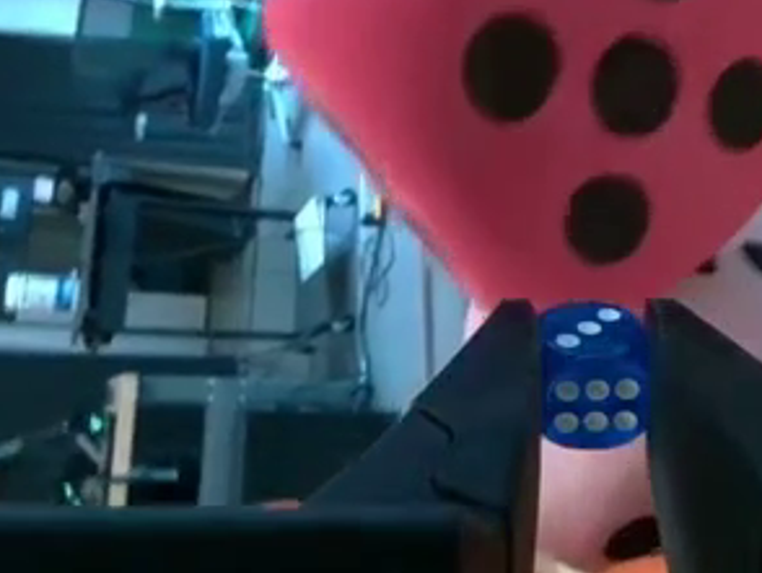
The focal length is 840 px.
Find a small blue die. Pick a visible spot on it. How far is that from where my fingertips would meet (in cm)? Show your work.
Where the fingertips would meet: pixel (570, 338), depth ≈ 11.0 cm
Small blue die: pixel (594, 374), depth ≈ 9.7 cm
Ahead = object depth − fingertip depth = 9.7 − 11.0 = -1.3 cm
Right of the fingertips ≈ 0.2 cm
Down from the fingertips ≈ 0.2 cm
Straight-line distance = √(ahead² + right² + down²) = √((-1.3)² + 0.2² + 0.2²) = 1.3 cm
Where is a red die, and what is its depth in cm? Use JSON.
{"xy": [553, 55], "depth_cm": 14.0}
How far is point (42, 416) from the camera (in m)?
3.17
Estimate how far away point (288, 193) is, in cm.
413.5
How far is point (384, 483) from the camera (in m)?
0.06
